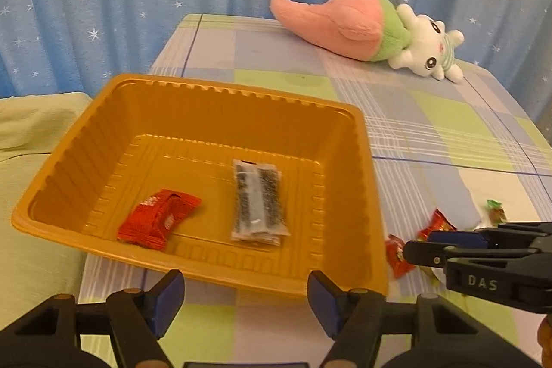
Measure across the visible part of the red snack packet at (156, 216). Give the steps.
True size ≈ 3.5 cm
Opposite edges: (140, 203), (171, 229)
Size in pixels = √((171 − 140)² + (229 − 203)²) = 40 px
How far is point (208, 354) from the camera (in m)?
0.213
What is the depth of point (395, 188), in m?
0.333
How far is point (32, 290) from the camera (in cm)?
54.1
